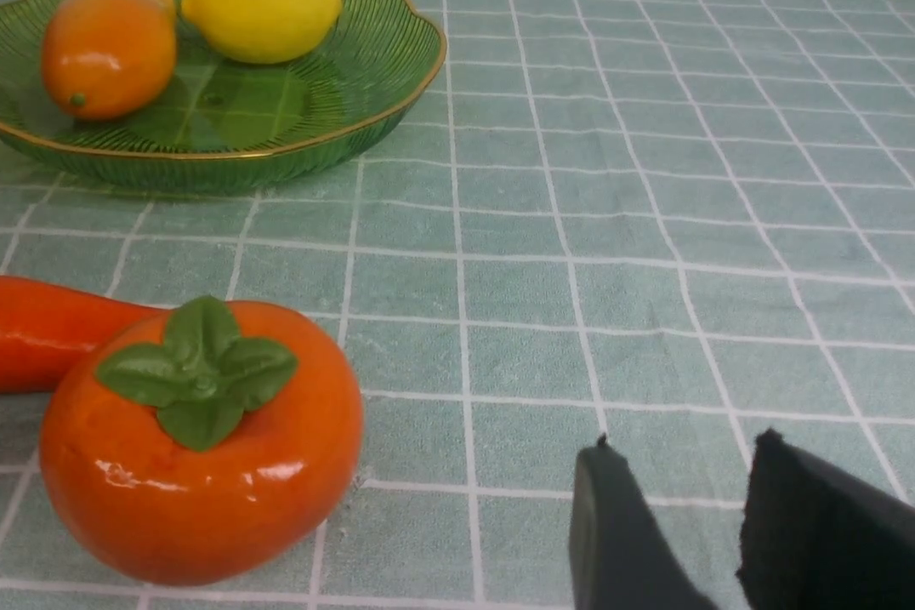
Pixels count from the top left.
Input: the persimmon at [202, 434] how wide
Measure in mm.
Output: 89 millimeters
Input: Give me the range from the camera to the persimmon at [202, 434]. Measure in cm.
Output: 19.4 centimeters
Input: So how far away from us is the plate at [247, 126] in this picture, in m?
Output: 0.414 meters
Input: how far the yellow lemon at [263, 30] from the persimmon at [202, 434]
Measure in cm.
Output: 30.8 centimeters
